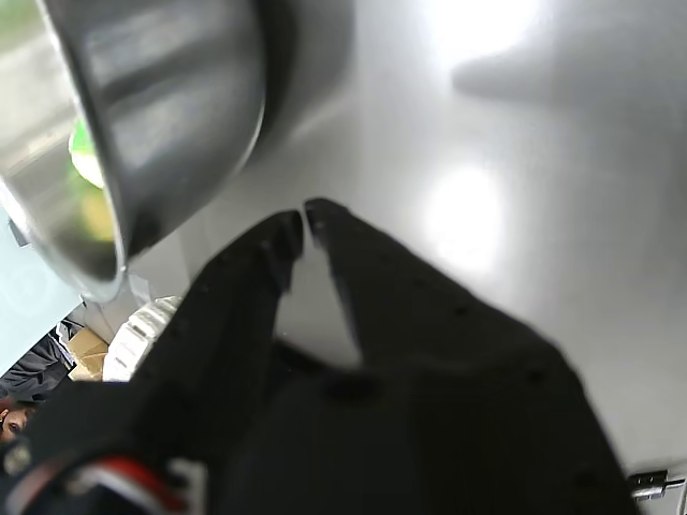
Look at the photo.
From the camera's viewpoint, the farther of the spot at pixel 478,49 and the spot at pixel 391,168 is the spot at pixel 391,168.
In this photo, of the spot at pixel 53,108 and the spot at pixel 428,54, the more distant one is the spot at pixel 53,108.
Measured from the camera, the spot at pixel 561,101 is 0.137 metres away.
The spot at pixel 391,168 and the spot at pixel 480,91 sit about 0.056 metres from each other.
The additional distance from the camera to the spot at pixel 320,313, beyond the spot at pixel 480,91, is 0.135 metres.
The spot at pixel 561,101 and the spot at pixel 428,54 sit about 0.052 metres from each other.
